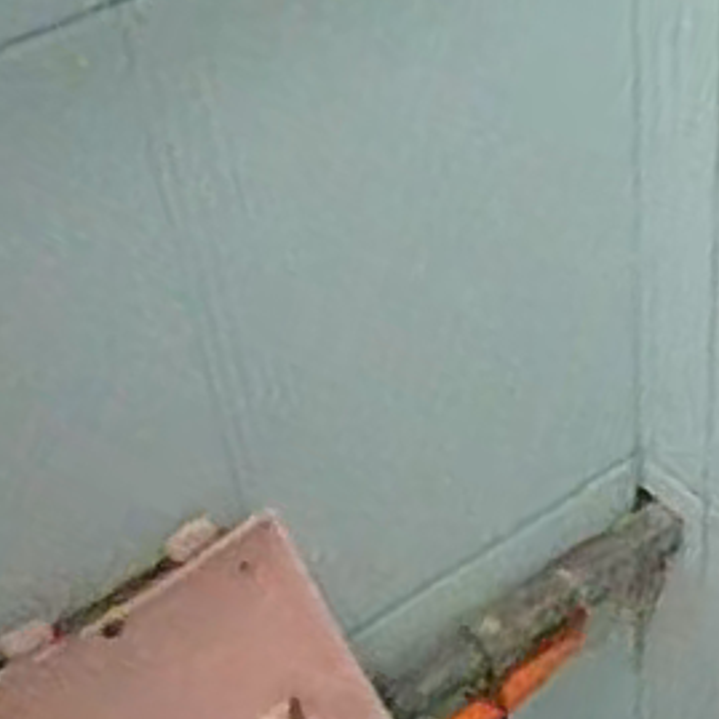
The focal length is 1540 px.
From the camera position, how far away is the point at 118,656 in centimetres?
56.8

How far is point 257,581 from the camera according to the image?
1.932ft

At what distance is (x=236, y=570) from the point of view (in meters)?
0.579

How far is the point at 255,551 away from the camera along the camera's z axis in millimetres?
577

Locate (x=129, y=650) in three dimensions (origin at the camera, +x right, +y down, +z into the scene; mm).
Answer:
(-86, 109, 572)

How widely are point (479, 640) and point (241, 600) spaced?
0.136 metres

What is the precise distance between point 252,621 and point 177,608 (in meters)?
0.042

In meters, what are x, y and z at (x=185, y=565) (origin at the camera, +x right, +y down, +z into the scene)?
(-0.063, 0.075, 0.557)

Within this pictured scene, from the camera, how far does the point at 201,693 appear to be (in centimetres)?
61.0

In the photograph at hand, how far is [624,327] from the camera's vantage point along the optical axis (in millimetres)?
678

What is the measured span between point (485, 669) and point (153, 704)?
16.7cm

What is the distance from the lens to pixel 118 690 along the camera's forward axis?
578mm

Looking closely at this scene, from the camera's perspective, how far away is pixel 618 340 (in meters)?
0.680

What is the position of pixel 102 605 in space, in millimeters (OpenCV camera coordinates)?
(-92, 88, 550)

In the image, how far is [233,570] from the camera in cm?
57.9
